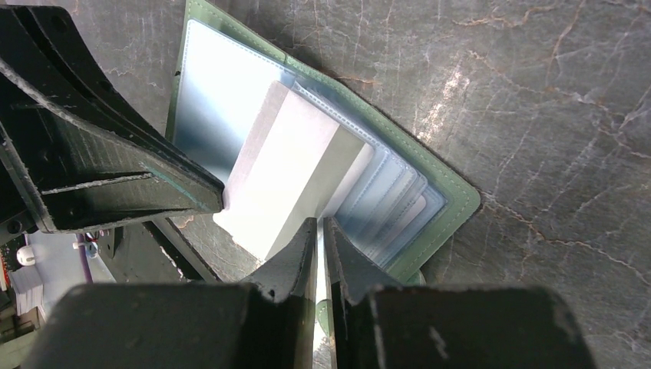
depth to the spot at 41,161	15.0 cm
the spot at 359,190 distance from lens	13.7 cm
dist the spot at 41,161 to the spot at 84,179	1.8 cm
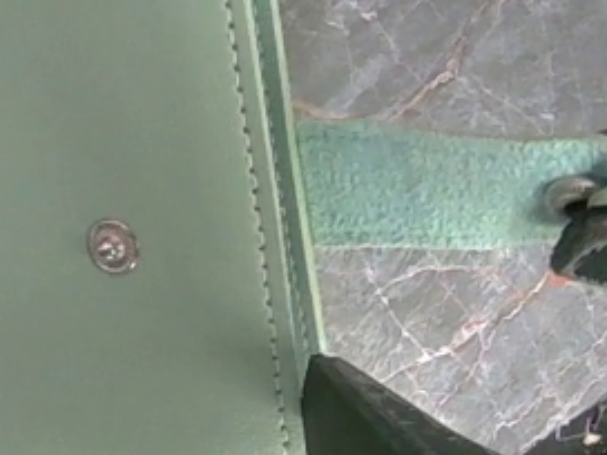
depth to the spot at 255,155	14.0 cm
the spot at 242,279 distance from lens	14.6 cm
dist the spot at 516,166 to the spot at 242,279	4.1 cm
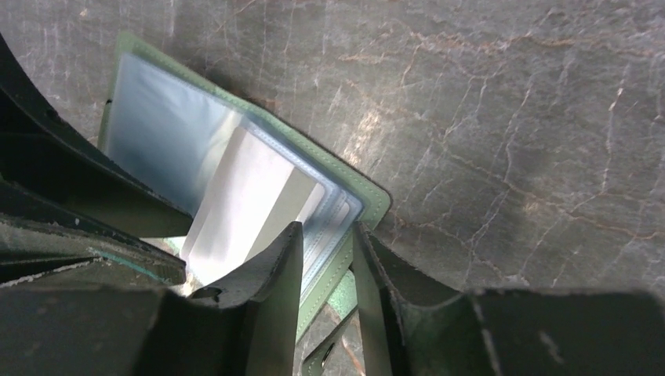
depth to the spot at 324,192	15.3 cm
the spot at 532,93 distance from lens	12.0 cm
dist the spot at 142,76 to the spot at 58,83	10.2 cm
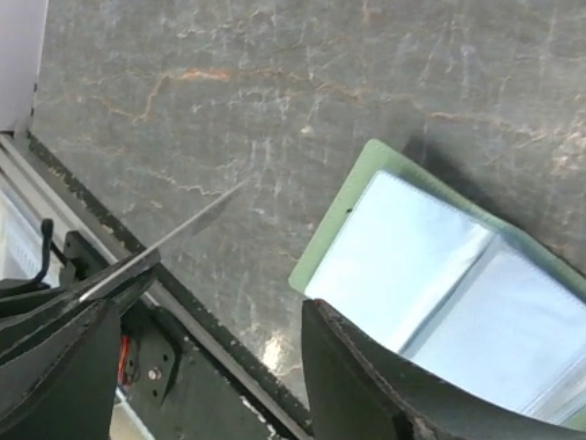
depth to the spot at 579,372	26.3 cm
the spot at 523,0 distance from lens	27.5 cm
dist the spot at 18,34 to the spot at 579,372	62.7 cm
